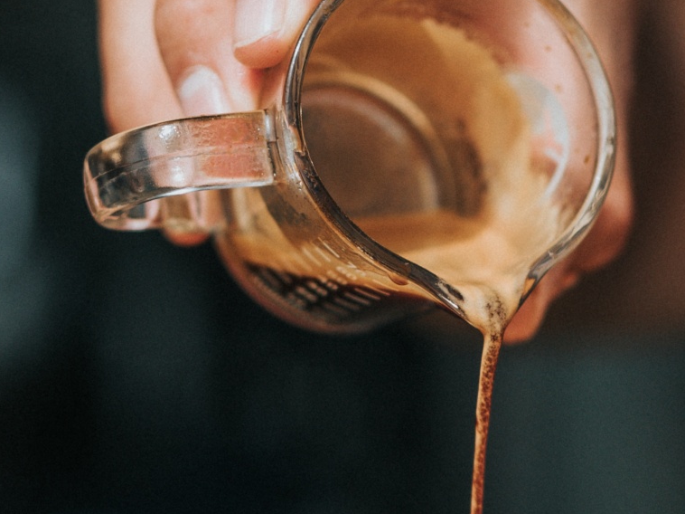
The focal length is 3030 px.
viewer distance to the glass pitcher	58.1 centimetres
